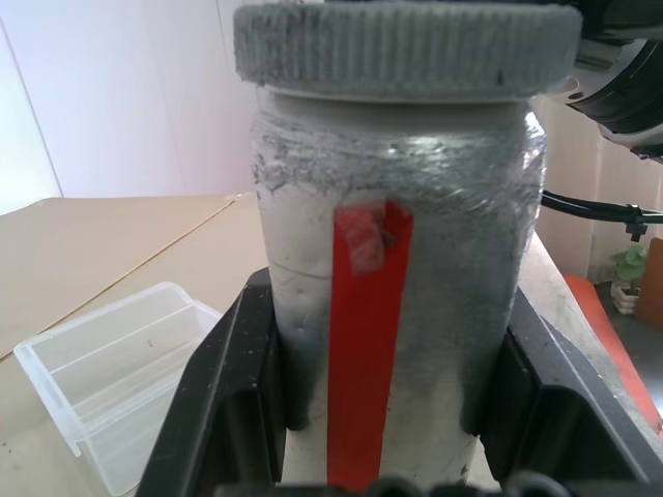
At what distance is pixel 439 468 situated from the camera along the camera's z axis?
0.245 ft

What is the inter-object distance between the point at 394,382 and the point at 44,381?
0.20 m

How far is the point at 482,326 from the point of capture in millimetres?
62

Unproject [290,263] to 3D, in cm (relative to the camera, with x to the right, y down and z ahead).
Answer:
(-0.6, 0.2, 6.1)

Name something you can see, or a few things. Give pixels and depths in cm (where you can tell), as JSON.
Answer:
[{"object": "clear plastic box", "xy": [109, 382]}, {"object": "jar", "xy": [435, 269], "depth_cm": 5.7}, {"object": "ribbed grey lid", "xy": [404, 48]}]

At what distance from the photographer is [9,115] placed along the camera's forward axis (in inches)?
29.15

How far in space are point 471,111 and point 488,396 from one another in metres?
0.05

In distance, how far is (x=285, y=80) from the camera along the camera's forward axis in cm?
5.5

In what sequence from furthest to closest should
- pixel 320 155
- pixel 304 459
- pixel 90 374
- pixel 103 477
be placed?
1. pixel 90 374
2. pixel 103 477
3. pixel 304 459
4. pixel 320 155

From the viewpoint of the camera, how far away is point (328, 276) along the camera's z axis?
0.193 ft

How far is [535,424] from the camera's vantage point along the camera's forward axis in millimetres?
62

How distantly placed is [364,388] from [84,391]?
0.24 metres

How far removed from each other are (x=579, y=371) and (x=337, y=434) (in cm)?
3.9

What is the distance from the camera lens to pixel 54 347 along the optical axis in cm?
23.0

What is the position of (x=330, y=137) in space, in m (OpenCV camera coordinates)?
(0.000, -0.015, 0.055)

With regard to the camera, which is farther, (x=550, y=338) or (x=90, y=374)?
(x=90, y=374)

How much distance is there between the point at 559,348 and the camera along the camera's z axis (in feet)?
0.21
